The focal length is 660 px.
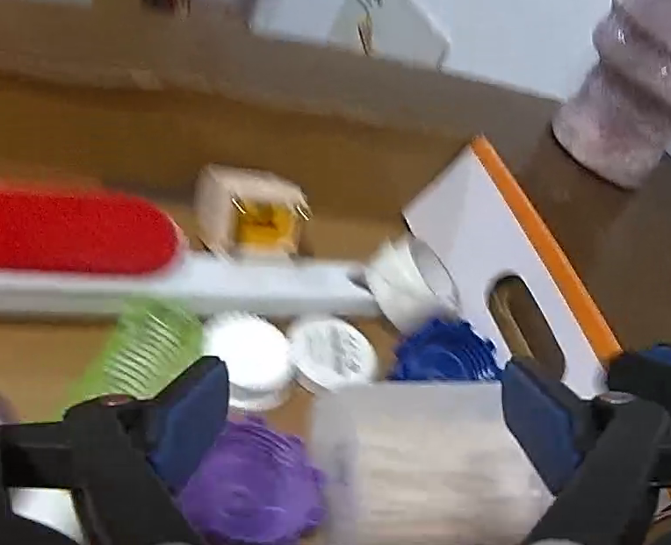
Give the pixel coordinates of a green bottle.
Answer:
(143, 350)

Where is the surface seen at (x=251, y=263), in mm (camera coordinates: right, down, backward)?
(-36, -4, -282)

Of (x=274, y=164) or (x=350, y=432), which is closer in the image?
(x=350, y=432)

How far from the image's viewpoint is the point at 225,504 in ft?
0.665

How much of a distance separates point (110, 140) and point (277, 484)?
166 millimetres

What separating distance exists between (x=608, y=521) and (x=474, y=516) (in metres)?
0.138

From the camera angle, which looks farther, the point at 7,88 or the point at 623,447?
the point at 7,88

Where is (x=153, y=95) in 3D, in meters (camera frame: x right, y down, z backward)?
(-0.080, -0.076, -0.271)

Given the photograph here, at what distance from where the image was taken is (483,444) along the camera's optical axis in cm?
21.5

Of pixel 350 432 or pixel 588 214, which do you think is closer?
pixel 350 432

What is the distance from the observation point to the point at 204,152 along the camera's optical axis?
0.973 feet

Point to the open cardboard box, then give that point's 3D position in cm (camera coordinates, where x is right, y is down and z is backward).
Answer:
(161, 113), at (-7.8, -6.9, -27.7)

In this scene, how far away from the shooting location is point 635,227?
1.699 feet

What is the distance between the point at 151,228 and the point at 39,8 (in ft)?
0.821

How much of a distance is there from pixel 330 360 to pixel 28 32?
0.291m

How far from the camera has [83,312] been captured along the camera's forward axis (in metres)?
0.240

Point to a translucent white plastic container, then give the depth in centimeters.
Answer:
(424, 464), 20.4 centimeters

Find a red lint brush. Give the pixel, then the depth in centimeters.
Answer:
[38, 236], 23.2 centimeters

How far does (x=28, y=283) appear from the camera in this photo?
0.221 metres

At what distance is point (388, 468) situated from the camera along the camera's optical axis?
0.200 m

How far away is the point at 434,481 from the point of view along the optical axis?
20.0 centimetres
